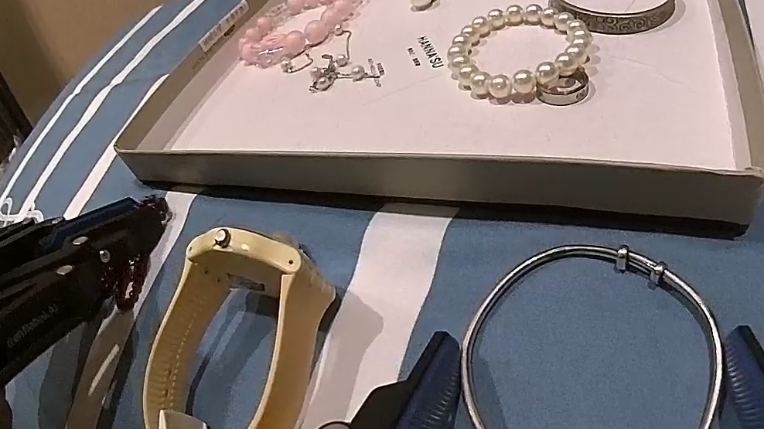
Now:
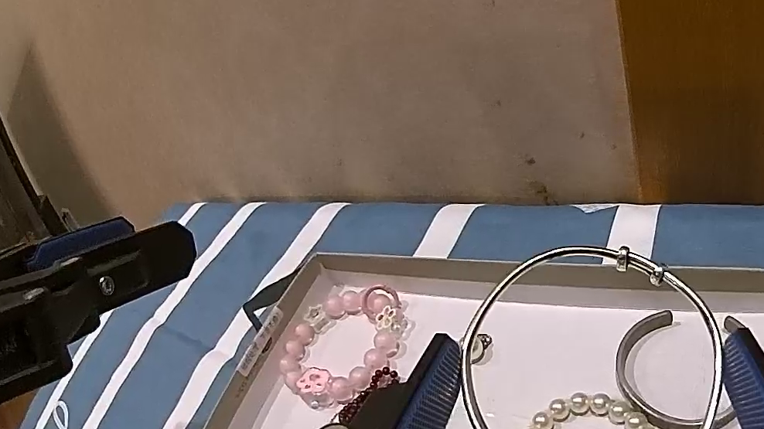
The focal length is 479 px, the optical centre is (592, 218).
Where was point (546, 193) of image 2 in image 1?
out of view
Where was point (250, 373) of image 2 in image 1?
[210, 50]
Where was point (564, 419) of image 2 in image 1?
[501, 27]
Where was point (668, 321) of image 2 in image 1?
out of view
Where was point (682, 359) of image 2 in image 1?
out of view
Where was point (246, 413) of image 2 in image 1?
[199, 84]
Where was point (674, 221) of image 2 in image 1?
out of view
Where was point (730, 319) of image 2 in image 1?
out of view
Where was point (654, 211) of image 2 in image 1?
out of view
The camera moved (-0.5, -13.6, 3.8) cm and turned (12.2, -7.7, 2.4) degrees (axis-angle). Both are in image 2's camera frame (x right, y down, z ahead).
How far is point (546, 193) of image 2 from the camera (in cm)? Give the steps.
Match in image 1: out of view, so can't triangulate
Estimated depth ~ 38.0 cm
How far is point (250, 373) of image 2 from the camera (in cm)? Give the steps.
Match in image 1: (210, 50)
Lens distortion: too large to triangulate
Estimated depth ~ 21.7 cm
